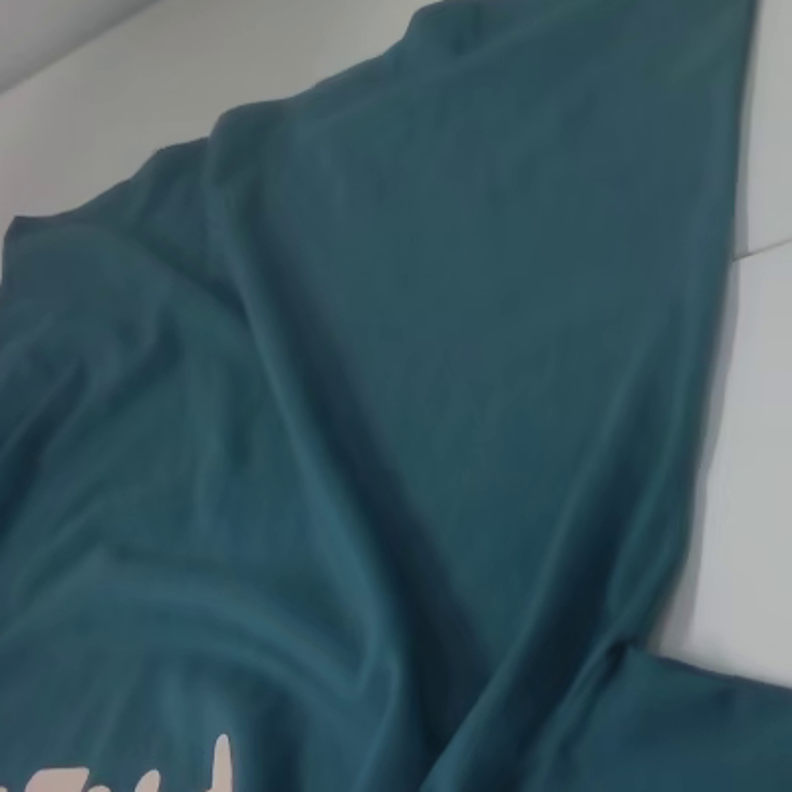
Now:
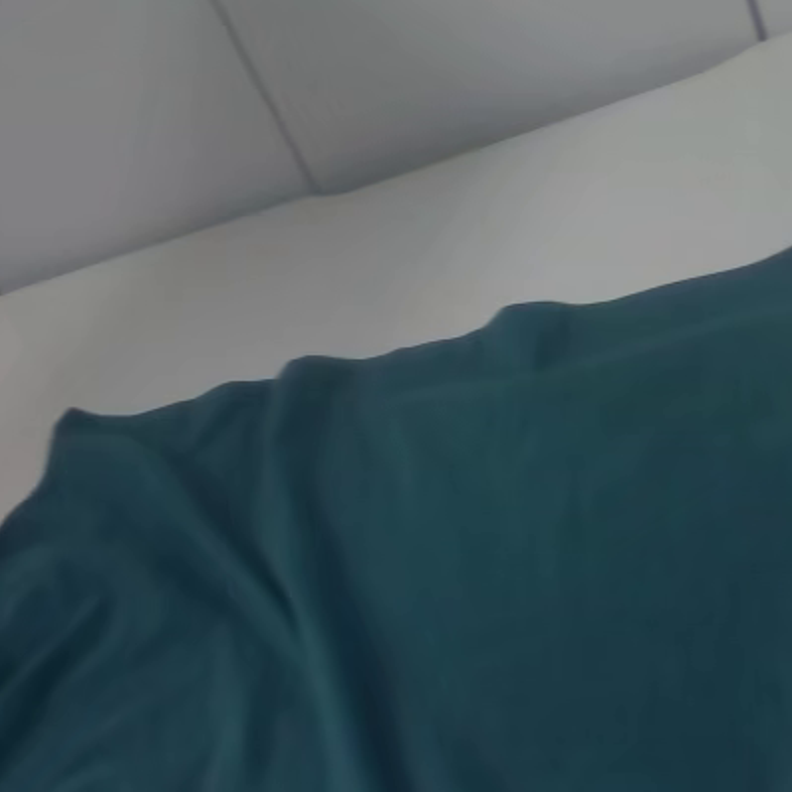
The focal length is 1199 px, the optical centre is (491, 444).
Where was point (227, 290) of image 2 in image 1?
[151, 72]
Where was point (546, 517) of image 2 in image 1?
[482, 192]
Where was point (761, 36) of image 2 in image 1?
out of view
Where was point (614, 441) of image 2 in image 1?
[539, 108]
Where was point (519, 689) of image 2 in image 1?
[471, 345]
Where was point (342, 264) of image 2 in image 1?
[259, 20]
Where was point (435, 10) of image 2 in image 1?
out of view
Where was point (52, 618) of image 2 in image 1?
[32, 394]
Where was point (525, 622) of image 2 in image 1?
[471, 288]
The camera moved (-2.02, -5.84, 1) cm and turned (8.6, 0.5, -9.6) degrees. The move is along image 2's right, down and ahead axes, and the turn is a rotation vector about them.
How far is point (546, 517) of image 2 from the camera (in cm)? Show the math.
In image 1: (482, 192)
Lens distortion: small
Without the rotation = (482, 192) rotated by (-8.6, -0.5, 9.6) degrees = (498, 376)
Disparity in y = 376 - 517 = -141 px
Pixels from centre = 376 - 444 = -68 px
Depth = (focal length * move down - pixels from centre * move ahead) / disparity = (1199 * (-5.84) - (-68) * 1) / (-141) = (-7002.16 - (-68)) / (-141) = -6934.16 / (-141) = 49.2 cm
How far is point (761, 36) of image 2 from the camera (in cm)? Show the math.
In image 1: out of view, so can't triangulate
Depth by eye ≈ 82.7 cm
